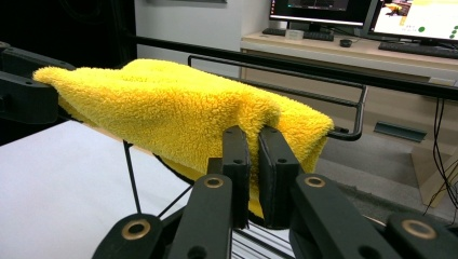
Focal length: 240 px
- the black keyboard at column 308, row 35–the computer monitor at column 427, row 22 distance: 587 mm
